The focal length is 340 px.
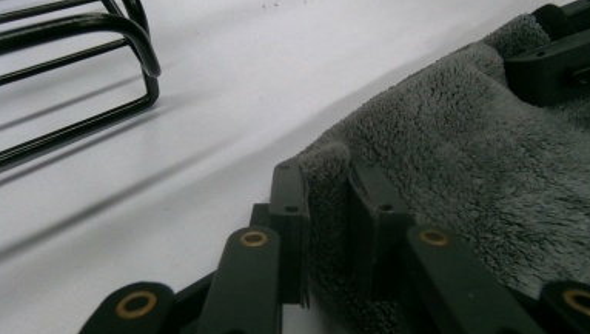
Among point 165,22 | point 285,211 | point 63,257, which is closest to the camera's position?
point 285,211

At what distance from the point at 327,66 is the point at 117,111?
0.278 feet

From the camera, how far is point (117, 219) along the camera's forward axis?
0.331 feet

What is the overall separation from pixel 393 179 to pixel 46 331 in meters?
0.102

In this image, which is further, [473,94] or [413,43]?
[413,43]

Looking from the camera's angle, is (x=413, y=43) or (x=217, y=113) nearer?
(x=217, y=113)

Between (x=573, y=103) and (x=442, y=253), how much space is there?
0.355 ft

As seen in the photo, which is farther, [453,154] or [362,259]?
[453,154]

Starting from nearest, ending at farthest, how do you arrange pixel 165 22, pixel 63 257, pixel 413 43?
pixel 63 257, pixel 165 22, pixel 413 43

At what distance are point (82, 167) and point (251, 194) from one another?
0.179ft

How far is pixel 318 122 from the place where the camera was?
0.132 meters

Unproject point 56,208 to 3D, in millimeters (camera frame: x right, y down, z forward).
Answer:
(-72, 12, 98)

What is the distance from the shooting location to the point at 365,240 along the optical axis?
3.04 inches

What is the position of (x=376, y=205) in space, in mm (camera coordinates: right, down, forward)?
(18, 8, 73)

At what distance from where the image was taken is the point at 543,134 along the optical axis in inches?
4.42

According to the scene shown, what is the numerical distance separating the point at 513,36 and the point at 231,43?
113 millimetres

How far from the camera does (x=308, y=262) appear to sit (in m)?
0.089

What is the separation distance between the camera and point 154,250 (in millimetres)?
100

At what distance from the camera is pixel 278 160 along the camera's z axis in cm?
12.1

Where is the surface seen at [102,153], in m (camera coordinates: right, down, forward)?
(-0.063, -0.005, 0.108)

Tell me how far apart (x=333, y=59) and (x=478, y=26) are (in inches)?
3.67

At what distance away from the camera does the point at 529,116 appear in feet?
0.383

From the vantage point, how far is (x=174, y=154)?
11.3 cm
